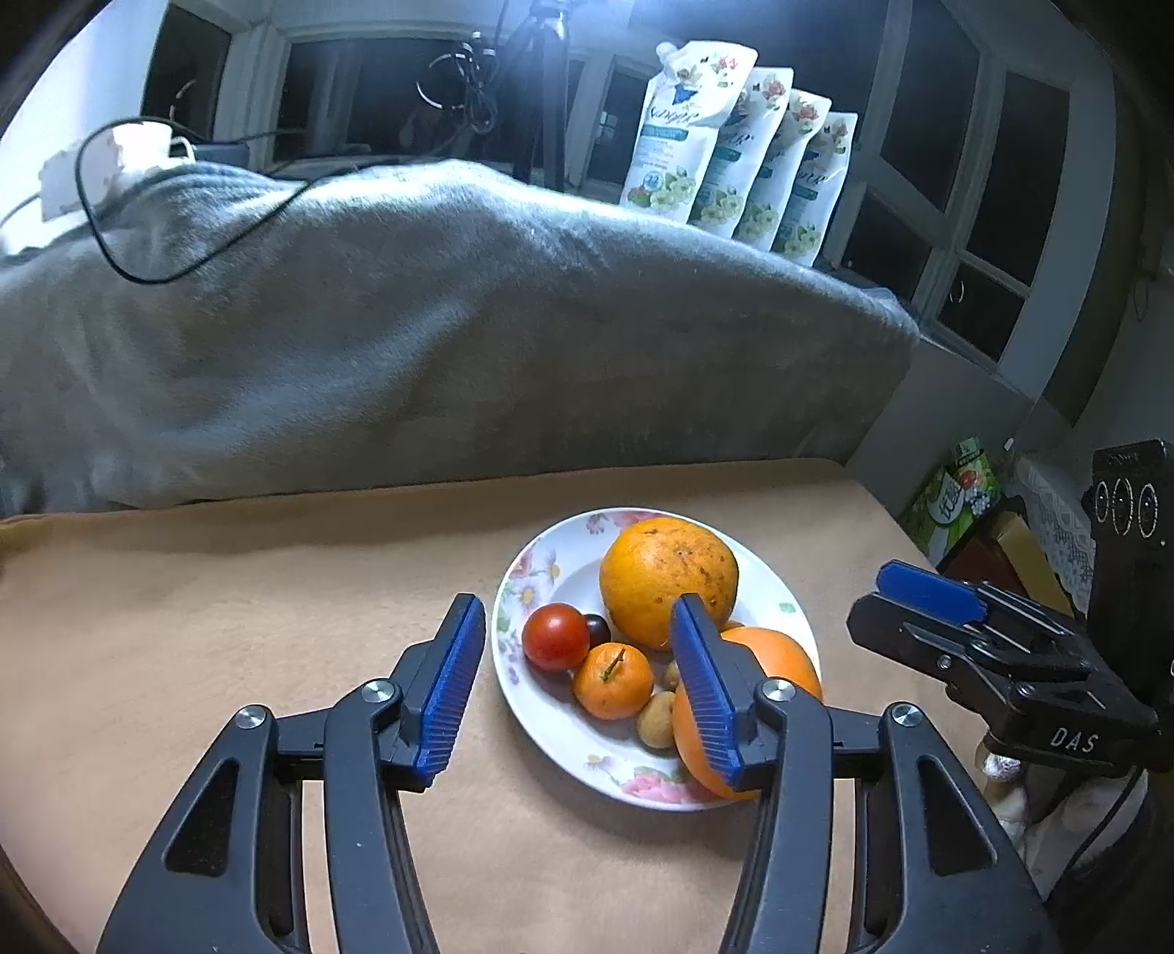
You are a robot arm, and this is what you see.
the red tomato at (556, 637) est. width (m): 0.03
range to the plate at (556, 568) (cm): 24
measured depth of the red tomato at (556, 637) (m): 0.19
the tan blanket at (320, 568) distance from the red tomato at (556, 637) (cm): 14
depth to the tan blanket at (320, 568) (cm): 22
